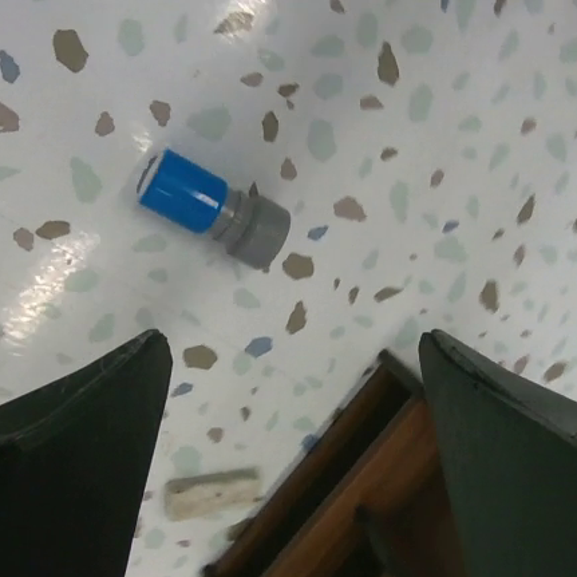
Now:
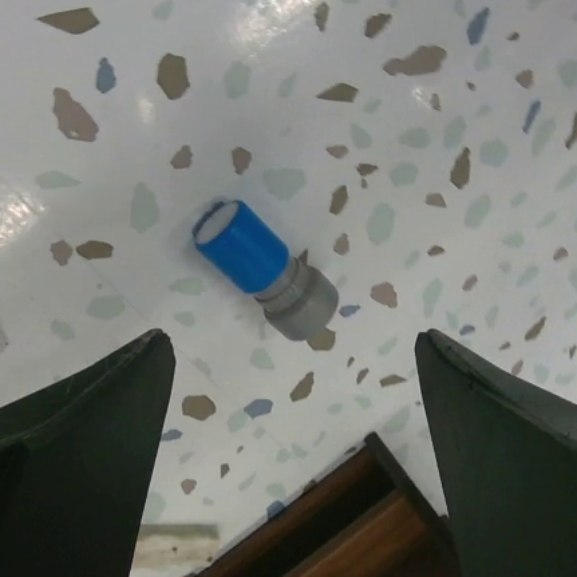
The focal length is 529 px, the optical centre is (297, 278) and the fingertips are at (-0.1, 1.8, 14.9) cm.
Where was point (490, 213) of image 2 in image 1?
[435, 102]
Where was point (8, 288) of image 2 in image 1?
out of view
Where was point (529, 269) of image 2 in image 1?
[498, 150]
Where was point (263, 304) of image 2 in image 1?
[221, 243]
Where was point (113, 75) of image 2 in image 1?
[14, 64]
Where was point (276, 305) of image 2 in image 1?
[229, 239]
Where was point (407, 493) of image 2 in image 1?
[423, 399]
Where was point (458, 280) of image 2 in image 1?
[423, 178]
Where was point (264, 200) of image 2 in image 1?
[196, 145]
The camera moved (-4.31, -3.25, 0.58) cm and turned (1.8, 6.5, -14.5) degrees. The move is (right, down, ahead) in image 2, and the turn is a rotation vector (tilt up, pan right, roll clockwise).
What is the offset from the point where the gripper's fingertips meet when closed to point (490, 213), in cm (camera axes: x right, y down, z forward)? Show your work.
In image 1: (435, 102)
Lens distortion: small
With the camera's turn undone = (435, 102) rotated by (-1.8, -6.5, 14.5) degrees = (408, 156)
Shift in x = 408 − 490 = -82 px
Pixels from centre = 408 − 297 = 111 px
Depth = (focal length × move right − pixels from centre × move ahead) ÷ shift = (529 × (-4.31) − 111 × 0.58) ÷ (-82) = (-2279.99 − 64.38) ÷ (-82) = -2344.37 ÷ (-82) = 28.6 cm
Right of the camera = (x − centre x) × depth ÷ focal length = (490 − 297) × 28.6 ÷ 529 = 10.4 cm
Down from the camera = (y − centre y) × depth ÷ focal length = (213 − 278) × 28.6 ÷ 529 = -3.5 cm
From the fingertips = (right, down, depth) − fingertips = (10.4, -3.5, 28.6) − (-0.1, 1.8, 14.9) = (10.5, -5.3, 13.7) cm
Between the fingers? no
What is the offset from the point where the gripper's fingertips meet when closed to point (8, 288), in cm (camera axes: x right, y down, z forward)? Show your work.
In image 1: out of view, so can't triangulate
Depth by eye ≈ 20.7 cm
Right of the camera = (x − centre x) × depth ÷ focal length = (8 − 297) × 20.7 ÷ 529 = -11.3 cm
Down from the camera = (y − centre y) × depth ÷ focal length = (288 − 278) × 20.7 ÷ 529 = 0.4 cm
From the fingertips = (right, down, depth) − fingertips = (-11.3, 0.4, 20.7) − (-0.1, 1.8, 14.9) = (-11.2, -1.4, 5.8) cm
Between the fingers? no
